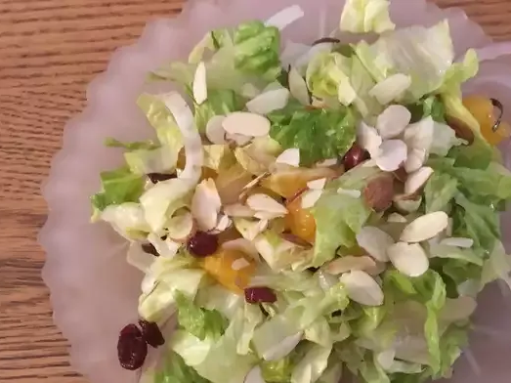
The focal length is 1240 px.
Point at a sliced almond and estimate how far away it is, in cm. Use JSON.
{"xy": [206, 204], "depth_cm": 43.4}
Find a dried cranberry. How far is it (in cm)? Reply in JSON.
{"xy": [131, 348], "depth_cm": 44.4}
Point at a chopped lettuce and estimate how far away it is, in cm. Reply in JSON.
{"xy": [314, 131], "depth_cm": 43.0}
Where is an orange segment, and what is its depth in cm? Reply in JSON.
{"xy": [297, 179], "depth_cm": 43.2}
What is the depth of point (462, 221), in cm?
43.3
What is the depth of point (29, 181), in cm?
49.0
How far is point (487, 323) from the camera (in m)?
0.459
